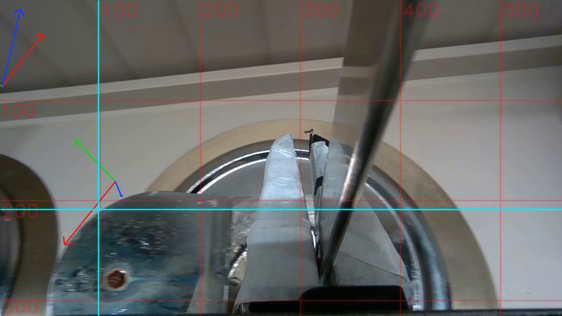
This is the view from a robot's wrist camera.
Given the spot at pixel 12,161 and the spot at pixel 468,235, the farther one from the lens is the spot at pixel 12,161.
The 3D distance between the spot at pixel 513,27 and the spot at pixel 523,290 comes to 23 centimetres.
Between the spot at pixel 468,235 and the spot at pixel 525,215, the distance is 5 centimetres.
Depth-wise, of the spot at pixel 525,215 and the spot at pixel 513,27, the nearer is the spot at pixel 525,215.
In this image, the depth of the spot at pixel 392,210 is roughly 24 centimetres.
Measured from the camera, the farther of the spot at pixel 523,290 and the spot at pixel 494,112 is the spot at pixel 494,112.
